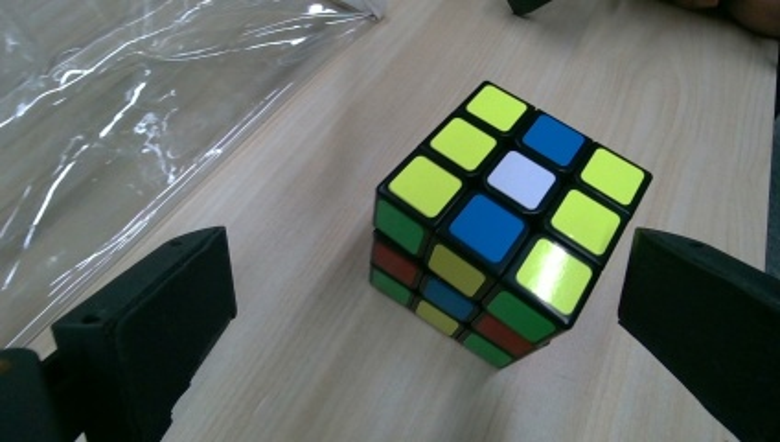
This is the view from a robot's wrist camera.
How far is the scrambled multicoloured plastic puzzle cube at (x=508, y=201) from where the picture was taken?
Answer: about 0.102 meters
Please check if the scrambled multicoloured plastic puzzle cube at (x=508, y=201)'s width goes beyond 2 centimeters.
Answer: yep
